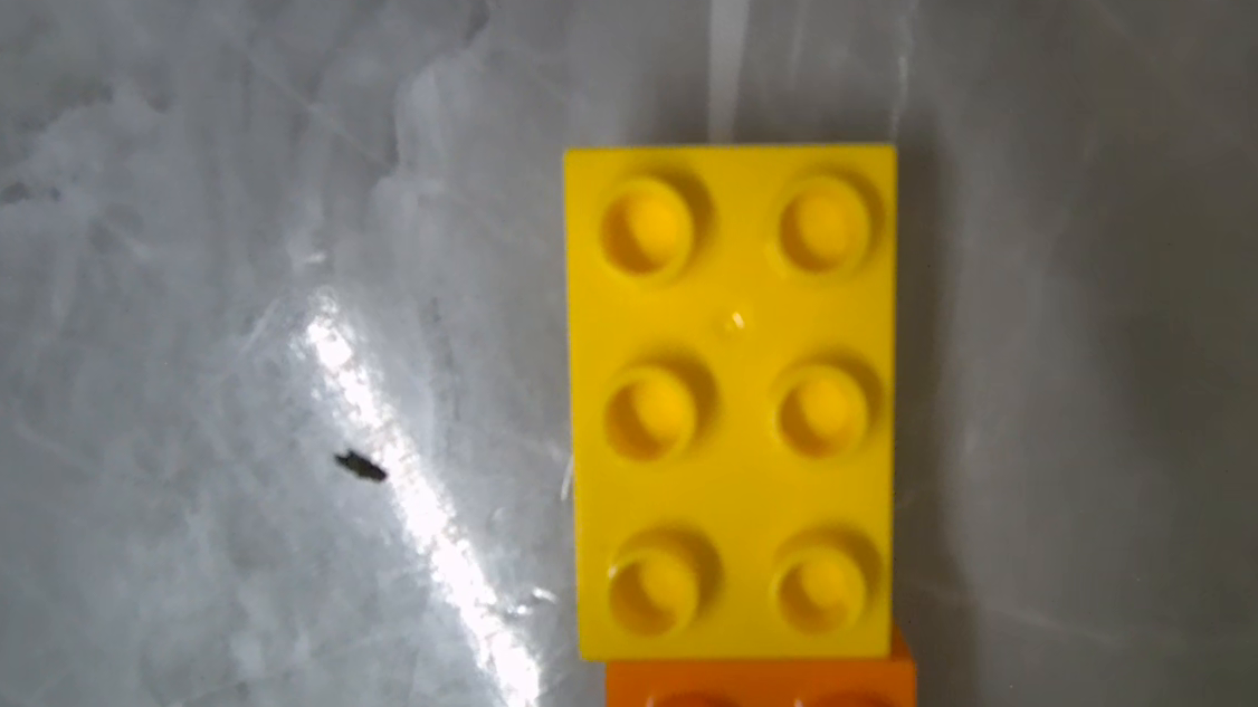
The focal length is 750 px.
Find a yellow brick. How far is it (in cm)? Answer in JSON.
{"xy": [730, 248], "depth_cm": 7.1}
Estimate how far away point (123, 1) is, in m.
0.089
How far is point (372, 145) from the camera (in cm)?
9.0
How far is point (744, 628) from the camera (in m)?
0.075
